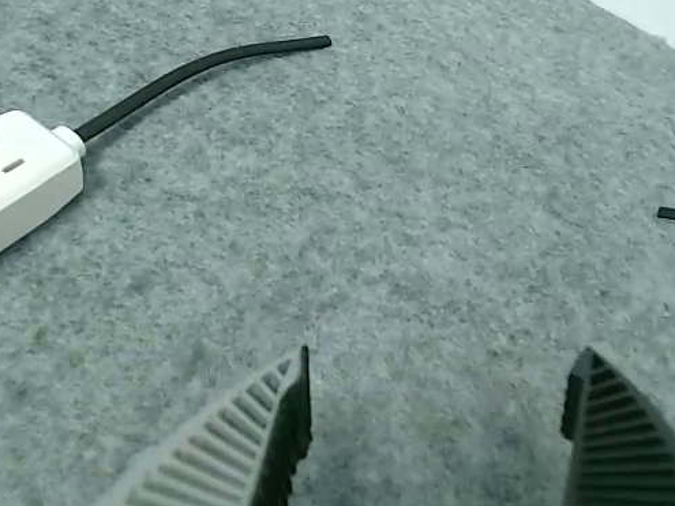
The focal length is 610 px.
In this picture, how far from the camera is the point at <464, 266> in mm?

Roughly 225 millimetres.

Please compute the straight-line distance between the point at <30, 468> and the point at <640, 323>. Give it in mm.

Roughly 210 millimetres.

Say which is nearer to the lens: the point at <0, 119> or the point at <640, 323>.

The point at <0, 119>.

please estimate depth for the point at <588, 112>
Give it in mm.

Roughly 303 millimetres.

